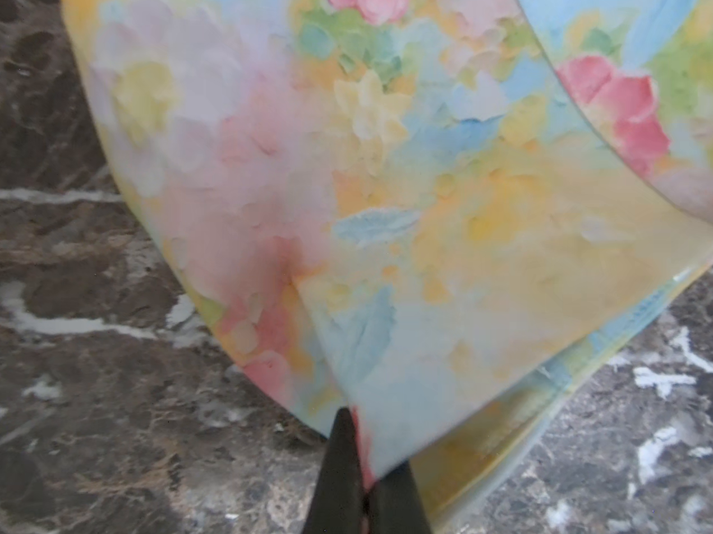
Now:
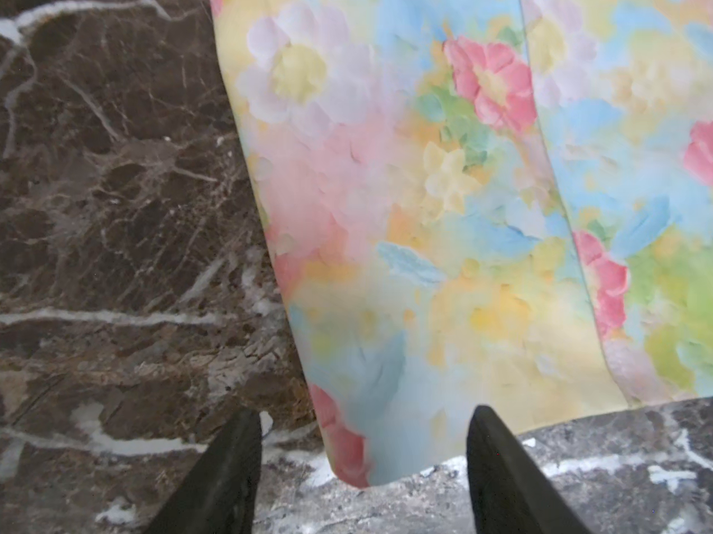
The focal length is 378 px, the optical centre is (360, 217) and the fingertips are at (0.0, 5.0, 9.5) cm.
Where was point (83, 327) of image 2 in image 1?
[0, 205]
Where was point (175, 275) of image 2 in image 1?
[89, 151]
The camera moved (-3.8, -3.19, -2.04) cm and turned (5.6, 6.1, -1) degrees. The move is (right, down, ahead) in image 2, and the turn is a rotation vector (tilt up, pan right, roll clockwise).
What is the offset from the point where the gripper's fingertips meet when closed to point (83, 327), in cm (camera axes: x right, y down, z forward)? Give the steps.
In image 1: (0, 205)
Lens distortion: small
Without the rotation = (0, 205) rotated by (-5.6, -6.1, 1) degrees = (-86, 235)
Shift in x = -86 - 83 = -169 px
Pixels from centre = -86 - 360 = -446 px
Depth = (focal length × move right - pixels from centre × move ahead) / shift = (378 × (-3.8) - (-446) × (-2.04)) / (-169) = (-1436.4 - 909.84) / (-169) = -2346.24 / (-169) = 13.9 cm
Right of the camera ≈ -10.2 cm
Down from the camera ≈ 3.8 cm
Offset = (right, down, depth) - fingertips = (-10.2, 3.8, 13.9) - (0.0, 5.0, 9.5) = (-10.2, -1.2, 4.4) cm
Between the fingers? no
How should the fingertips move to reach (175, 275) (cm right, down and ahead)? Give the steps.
In image 1: (89, 151)
Lens distortion: small
Without the rotation = (89, 151) rotated by (-5.6, -6.1, 1) degrees = (28, 179)
Shift in x = 28 - 175 = -147 px
Pixels from centre = 28 - 360 = -332 px
Depth = (focal length × move right - pixels from centre × move ahead) / shift = (378 × (-3.8) - (-332) × (-2.04)) / (-147) = (-1436.4 - 677.28) / (-147) = -2113.68 / (-147) = 14.4 cm
Right of the camera = (x - centre x) × depth / focal length = (175 - 360) × 14.4 / 378 = -7.0 cm
Down from the camera = (y - centre y) × depth / focal length = (275 - 217) × 14.4 / 378 = 2.2 cm
Offset = (right, down, depth) - fingertips = (-7.0, 2.2, 14.4) - (0.0, 5.0, 9.5) = (-7.0, -2.8, 4.9) cm
Between the fingers? no
